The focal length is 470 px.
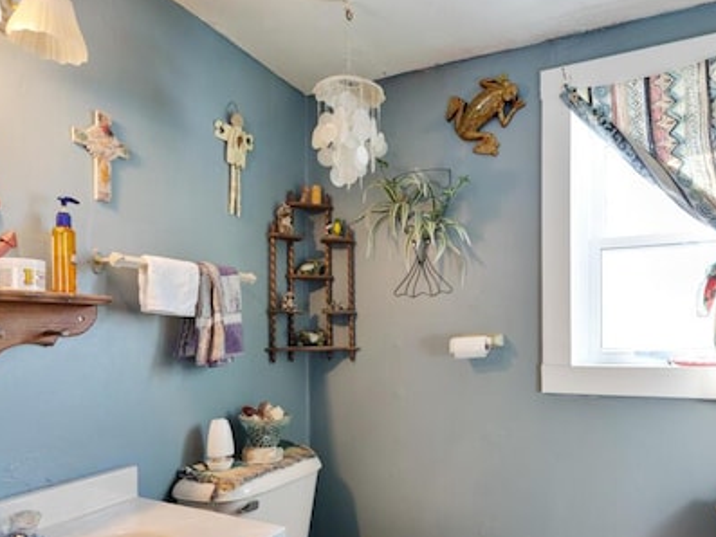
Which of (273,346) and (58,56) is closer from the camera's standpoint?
(58,56)

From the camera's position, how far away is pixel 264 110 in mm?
1872

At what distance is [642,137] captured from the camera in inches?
54.1

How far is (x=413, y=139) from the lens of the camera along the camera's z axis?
182 centimetres

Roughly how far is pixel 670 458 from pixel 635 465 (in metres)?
0.10

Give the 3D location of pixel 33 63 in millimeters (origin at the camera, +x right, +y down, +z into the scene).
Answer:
(-700, -446, 1260)

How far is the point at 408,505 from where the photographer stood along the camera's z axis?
1686 millimetres

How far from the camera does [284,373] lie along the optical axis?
6.08 ft

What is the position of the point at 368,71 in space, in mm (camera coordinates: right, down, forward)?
(65, -735, 1880)

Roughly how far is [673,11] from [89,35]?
1636 millimetres

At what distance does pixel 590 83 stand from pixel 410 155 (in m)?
0.67

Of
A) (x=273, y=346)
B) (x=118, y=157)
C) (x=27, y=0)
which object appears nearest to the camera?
(x=27, y=0)

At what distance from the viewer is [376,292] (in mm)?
1840

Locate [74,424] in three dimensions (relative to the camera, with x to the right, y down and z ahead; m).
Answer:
(-0.65, 0.38, 1.22)

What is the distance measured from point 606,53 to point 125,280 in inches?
63.0

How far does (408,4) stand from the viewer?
150 cm

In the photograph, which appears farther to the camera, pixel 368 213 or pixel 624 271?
pixel 368 213

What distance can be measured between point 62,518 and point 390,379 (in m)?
1.01

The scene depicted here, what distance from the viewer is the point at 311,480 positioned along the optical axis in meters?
1.56

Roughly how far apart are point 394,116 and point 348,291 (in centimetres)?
70

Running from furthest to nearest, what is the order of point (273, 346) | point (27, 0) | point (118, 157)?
point (273, 346)
point (118, 157)
point (27, 0)

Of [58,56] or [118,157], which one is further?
[118,157]

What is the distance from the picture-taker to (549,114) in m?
1.55
